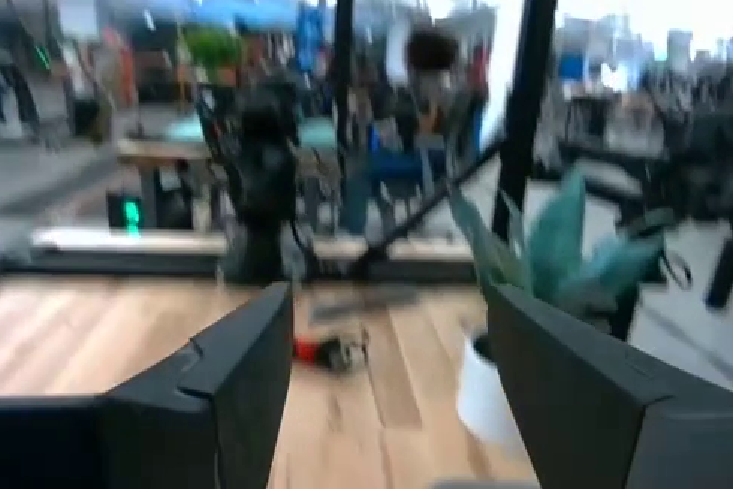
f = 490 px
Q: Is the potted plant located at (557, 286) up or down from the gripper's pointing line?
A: down
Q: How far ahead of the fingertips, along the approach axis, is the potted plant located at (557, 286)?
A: 11.3 inches
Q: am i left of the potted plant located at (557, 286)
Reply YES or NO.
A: YES
